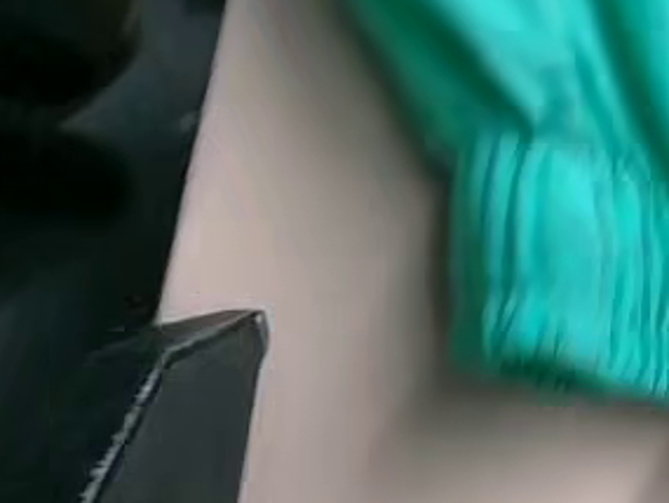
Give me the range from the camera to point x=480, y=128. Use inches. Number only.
4.3
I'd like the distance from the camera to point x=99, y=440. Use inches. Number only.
2.7
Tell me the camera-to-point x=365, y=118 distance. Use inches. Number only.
4.8
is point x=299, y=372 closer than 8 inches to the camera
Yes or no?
yes
